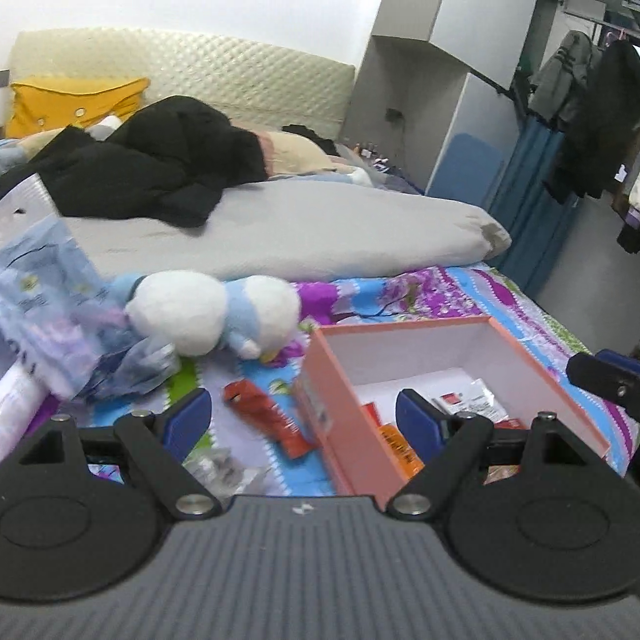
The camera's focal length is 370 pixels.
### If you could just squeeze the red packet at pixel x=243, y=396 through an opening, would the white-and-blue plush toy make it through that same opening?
No.

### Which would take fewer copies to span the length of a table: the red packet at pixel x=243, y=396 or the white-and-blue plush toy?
The white-and-blue plush toy.

